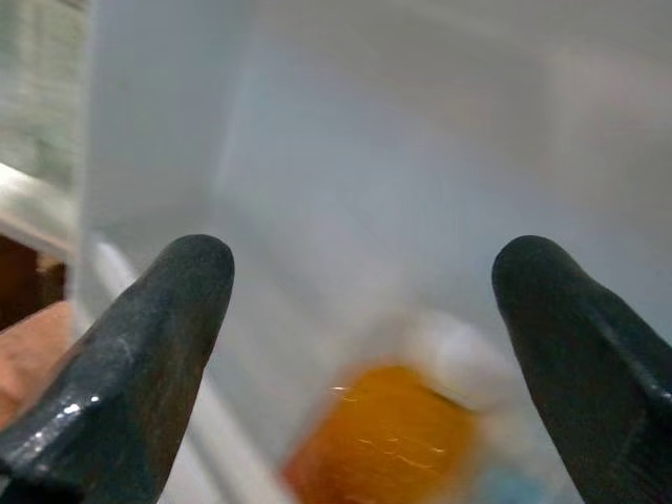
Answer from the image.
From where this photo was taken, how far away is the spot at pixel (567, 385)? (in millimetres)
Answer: About 75 mm from the camera.
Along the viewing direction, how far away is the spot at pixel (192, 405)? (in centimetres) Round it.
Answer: I'd estimate 8 cm.
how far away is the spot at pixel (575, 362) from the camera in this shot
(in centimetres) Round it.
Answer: Roughly 7 cm from the viewpoint.
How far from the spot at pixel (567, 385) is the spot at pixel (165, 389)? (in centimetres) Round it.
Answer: Looks like 7 cm.
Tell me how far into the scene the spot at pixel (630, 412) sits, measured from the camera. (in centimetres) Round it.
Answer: I'd say 6 cm.
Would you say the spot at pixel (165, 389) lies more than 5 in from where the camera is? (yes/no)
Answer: no
